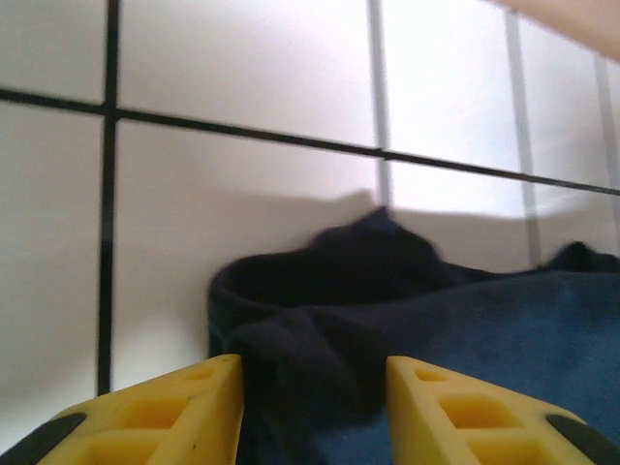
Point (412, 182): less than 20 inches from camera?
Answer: Yes
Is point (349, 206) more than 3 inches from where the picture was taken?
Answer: Yes
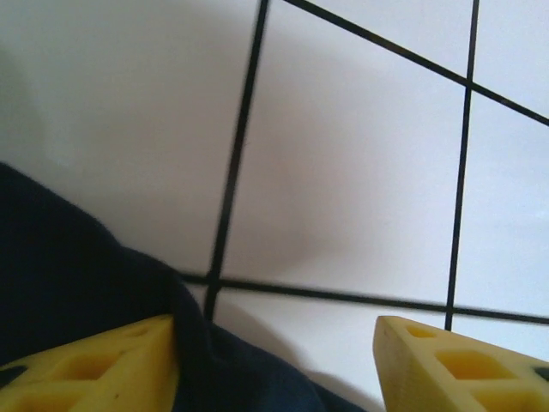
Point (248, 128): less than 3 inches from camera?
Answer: No
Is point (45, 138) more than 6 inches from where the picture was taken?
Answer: No
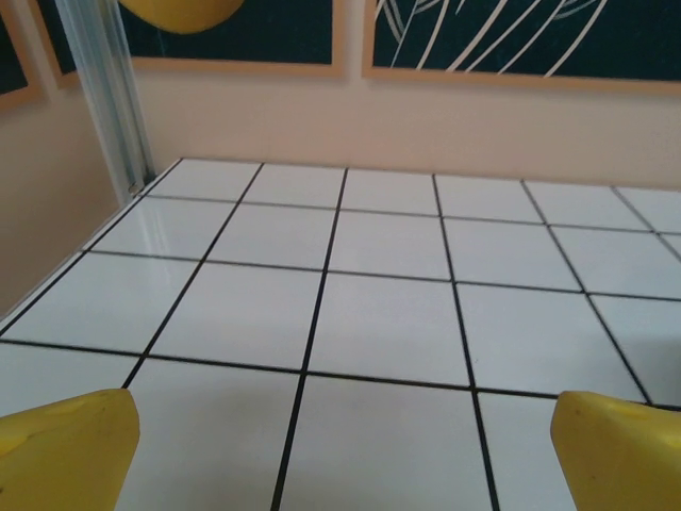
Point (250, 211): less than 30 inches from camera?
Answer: Yes
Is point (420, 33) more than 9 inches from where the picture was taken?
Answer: Yes
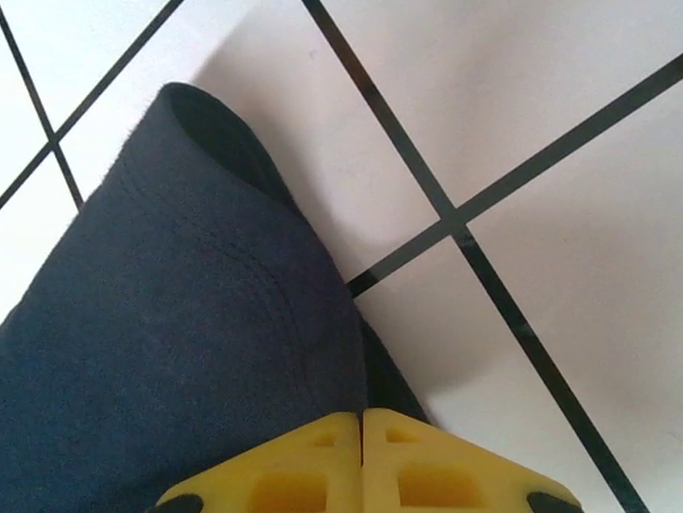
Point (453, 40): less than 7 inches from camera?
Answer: Yes
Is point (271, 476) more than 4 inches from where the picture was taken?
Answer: No
